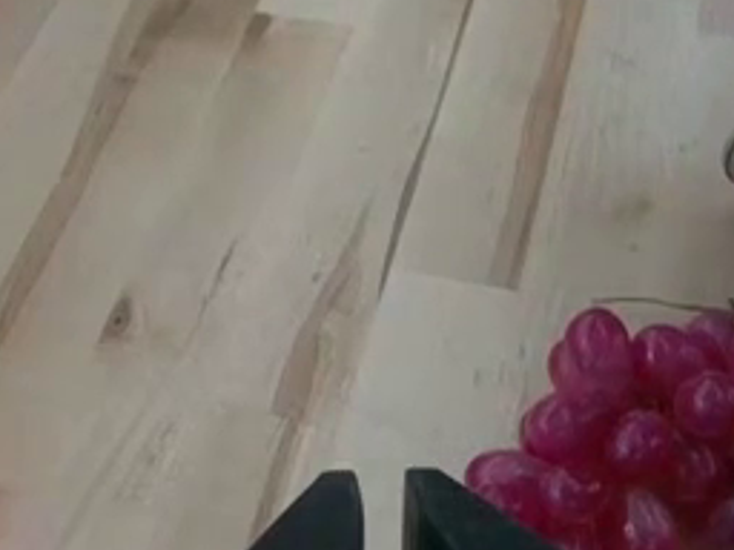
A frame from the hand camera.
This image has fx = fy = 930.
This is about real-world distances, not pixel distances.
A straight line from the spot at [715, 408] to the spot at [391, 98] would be seven inches long.
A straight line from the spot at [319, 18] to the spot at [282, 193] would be four inches long.
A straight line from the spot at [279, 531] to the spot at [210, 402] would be eight inches long.
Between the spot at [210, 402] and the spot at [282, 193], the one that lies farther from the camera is the spot at [282, 193].
